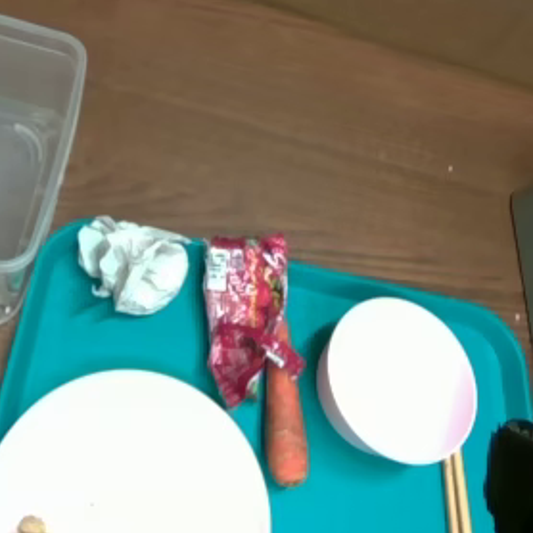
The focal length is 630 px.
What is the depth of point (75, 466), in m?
0.41
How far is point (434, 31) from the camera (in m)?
0.66
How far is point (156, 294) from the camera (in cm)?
45.1
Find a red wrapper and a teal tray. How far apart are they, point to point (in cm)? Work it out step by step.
Red wrapper: pixel (244, 261), depth ≈ 47.7 cm
Teal tray: pixel (365, 516), depth ≈ 44.5 cm
Offset in the image plane ≈ 20.0 cm
Depth offset = 47.7 - 44.5 = 3.2 cm
Straight-line distance = sqrt(offset in the image plane^2 + depth offset^2) = sqrt(20.0^2 + 3.2^2) = 20.3 cm
